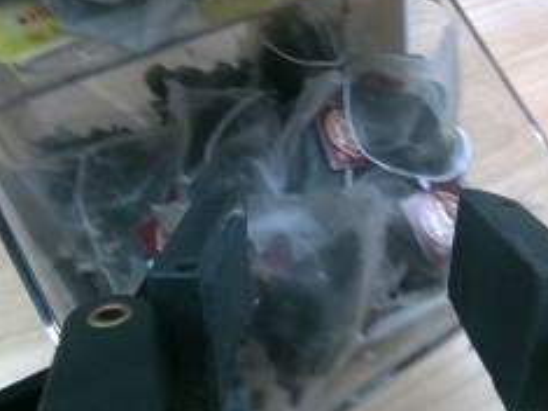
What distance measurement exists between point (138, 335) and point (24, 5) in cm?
7.2

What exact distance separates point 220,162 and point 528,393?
92mm

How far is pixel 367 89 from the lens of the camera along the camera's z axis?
152mm

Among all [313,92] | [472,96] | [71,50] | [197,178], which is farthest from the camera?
[472,96]

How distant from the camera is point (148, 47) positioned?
0.10 meters

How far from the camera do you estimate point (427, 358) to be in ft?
0.62

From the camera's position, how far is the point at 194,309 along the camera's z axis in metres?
0.07

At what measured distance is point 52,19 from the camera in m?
0.10

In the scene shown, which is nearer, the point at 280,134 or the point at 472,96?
the point at 280,134

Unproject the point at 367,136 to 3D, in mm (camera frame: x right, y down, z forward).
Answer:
(28, -20, 148)

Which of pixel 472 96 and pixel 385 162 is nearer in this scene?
pixel 385 162

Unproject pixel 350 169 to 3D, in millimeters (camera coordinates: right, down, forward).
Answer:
(23, -10, 147)

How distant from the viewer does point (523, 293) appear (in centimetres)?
7.7

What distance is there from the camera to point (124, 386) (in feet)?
0.19

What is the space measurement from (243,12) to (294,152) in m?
0.05

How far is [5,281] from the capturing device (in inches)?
9.02

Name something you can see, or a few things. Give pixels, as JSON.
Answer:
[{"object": "dark pyramid tea bag", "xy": [313, 283]}]

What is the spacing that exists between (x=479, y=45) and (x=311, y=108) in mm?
222
